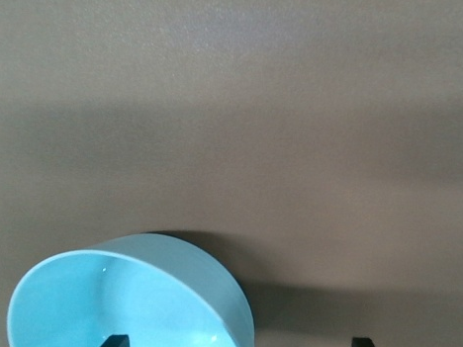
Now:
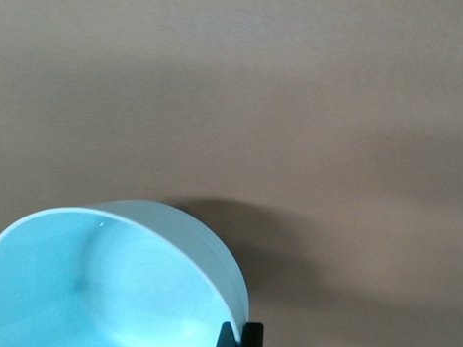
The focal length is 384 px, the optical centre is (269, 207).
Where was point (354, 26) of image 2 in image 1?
[261, 23]
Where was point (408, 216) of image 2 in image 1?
[354, 206]
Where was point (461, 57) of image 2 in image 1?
[372, 37]
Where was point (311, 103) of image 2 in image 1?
[235, 107]
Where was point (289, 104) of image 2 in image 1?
[214, 112]
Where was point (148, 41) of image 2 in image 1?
[68, 72]
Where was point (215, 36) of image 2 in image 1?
[130, 56]
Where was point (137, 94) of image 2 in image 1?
[67, 127]
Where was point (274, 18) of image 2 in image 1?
[183, 29]
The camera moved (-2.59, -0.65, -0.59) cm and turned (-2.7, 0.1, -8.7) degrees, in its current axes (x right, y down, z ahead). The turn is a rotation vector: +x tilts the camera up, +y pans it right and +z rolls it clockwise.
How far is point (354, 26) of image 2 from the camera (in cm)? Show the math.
Match in image 1: (261, 23)
Lens distortion: small
Without the rotation = (261, 23) rotated by (2.7, -0.1, 8.7) degrees = (290, 1)
Parallax in x = 290 - 354 = -64 px
Pixels from centre = 290 - 269 = 21 px
Depth = (focal length * move right - pixels from centre * move ahead) / parallax = (384 * (-2.59) - 21 * (-0.59)) / (-64) = (-994.56 - (-12.39)) / (-64) = -982.17 / (-64) = 15.3 cm
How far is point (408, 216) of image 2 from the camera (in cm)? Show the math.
Match in image 1: (354, 206)
Lens distortion: small
Without the rotation = (354, 206) rotated by (2.7, -0.1, 8.7) degrees = (354, 201)
Parallax in x = 354 - 408 = -54 px
Pixels from centre = 354 - 269 = 85 px
Depth = (focal length * move right - pixels from centre * move ahead) / parallax = (384 * (-2.59) - 85 * (-0.59)) / (-54) = (-994.56 - (-50.15)) / (-54) = -944.41 / (-54) = 17.5 cm
